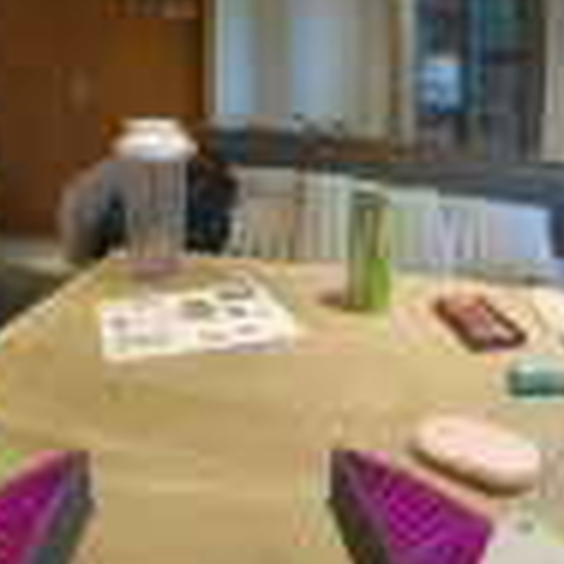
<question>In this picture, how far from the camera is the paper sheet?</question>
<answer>Looks like 2.0 feet.</answer>
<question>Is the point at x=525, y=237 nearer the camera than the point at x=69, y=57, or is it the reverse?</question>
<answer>The point at x=525, y=237 sits closer.</answer>
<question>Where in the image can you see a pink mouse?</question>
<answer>x=477, y=453</answer>
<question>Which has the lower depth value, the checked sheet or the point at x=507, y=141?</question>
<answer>I don't see a checked sheet.</answer>
